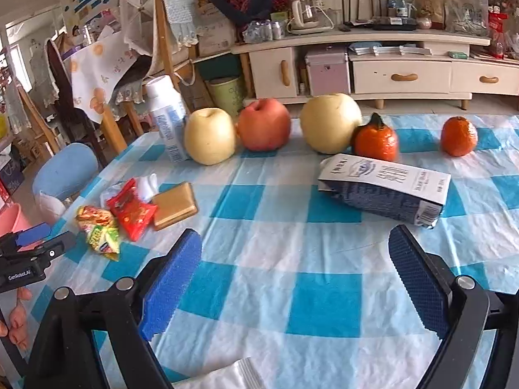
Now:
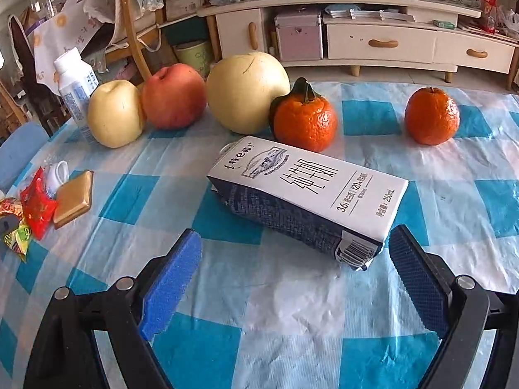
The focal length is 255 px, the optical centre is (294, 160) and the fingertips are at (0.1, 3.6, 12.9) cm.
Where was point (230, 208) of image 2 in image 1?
[342, 199]
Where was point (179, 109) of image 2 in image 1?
[274, 135]
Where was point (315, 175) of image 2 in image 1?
[396, 173]
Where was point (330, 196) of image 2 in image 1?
[409, 183]
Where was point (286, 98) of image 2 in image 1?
[366, 126]
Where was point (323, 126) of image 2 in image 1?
[392, 145]
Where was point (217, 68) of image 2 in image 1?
[309, 104]
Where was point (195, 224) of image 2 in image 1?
[310, 214]
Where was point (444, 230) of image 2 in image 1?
[474, 206]
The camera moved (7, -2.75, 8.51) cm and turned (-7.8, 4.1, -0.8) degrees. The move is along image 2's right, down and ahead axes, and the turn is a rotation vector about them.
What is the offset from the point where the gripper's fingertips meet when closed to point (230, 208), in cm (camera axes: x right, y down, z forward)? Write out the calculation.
In image 1: (342, 199)
Lens distortion: small
Corrected for the turn = (342, 199) rotated by (7.8, -4.1, 0.8) degrees = (323, 164)
Disparity in x = 323 - 230 = 93 px
Pixels from centre = 323 - 294 = 29 px
Depth = (focal length * move right - pixels from centre * move ahead) / disparity = (255 * 7 - 29 * 8.51) / 93 = (1785 - 246.79) / 93 = 1538.21 / 93 = 16.5 cm
Right of the camera ≈ -4.3 cm
Down from the camera ≈ 3.2 cm
Offset = (right, down, depth) - fingertips = (-4.3, 3.2, 16.5) - (0.1, 3.6, 12.9) = (-4.4, -0.4, 3.6) cm
Between the fingers? no
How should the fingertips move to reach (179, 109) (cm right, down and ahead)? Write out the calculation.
In image 1: (274, 135)
Lens distortion: too large to triangulate
Depth by eye ≈ 24.3 cm
Right of the camera ≈ -12.0 cm
Down from the camera ≈ -5.4 cm
Offset = (right, down, depth) - fingertips = (-12.0, -5.4, 24.3) - (0.1, 3.6, 12.9) = (-12.1, -9.0, 11.4) cm
Between the fingers? no
